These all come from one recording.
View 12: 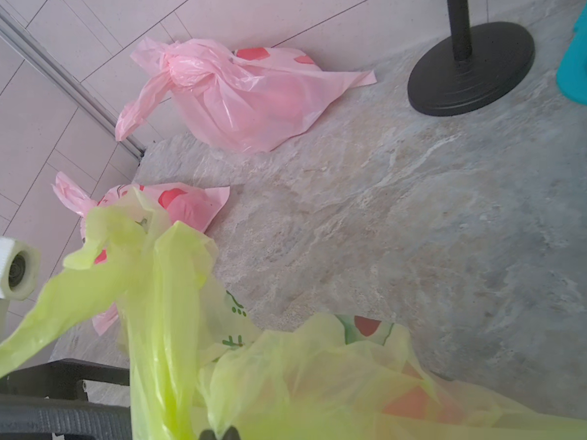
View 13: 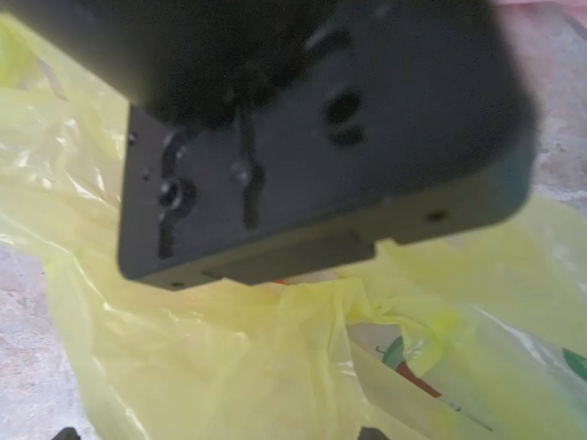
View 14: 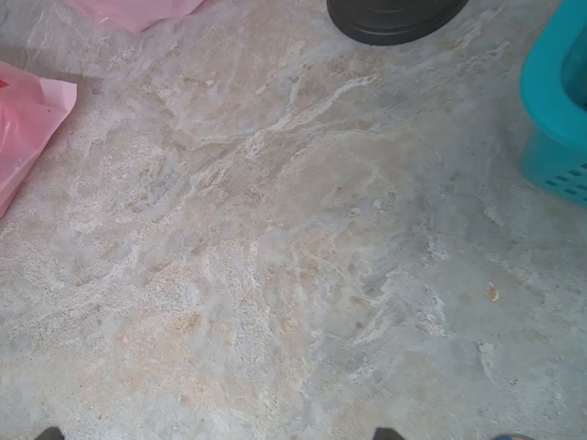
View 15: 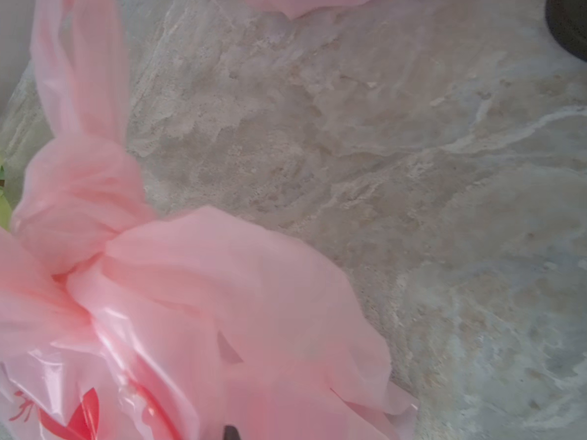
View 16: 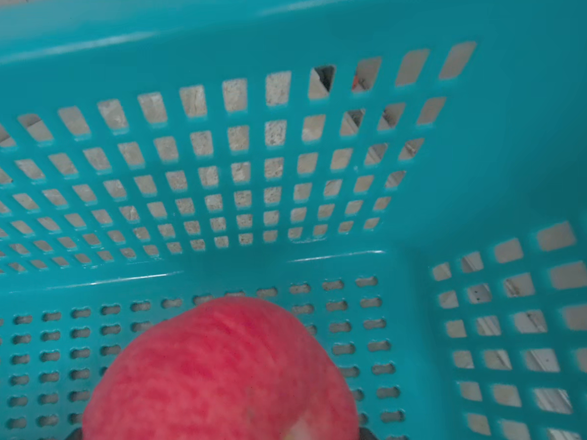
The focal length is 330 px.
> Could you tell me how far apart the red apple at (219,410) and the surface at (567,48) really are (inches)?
4.2
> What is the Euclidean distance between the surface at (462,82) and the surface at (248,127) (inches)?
2.2
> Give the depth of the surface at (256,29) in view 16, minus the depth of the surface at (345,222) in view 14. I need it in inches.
-8.4
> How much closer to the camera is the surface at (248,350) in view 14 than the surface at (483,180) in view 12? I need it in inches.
4.3
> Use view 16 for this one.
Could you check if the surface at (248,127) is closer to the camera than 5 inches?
yep
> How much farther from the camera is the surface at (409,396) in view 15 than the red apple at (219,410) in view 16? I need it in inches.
7.4
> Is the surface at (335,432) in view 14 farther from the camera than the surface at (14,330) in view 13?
yep
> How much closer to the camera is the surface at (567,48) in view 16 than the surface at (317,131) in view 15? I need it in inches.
9.4
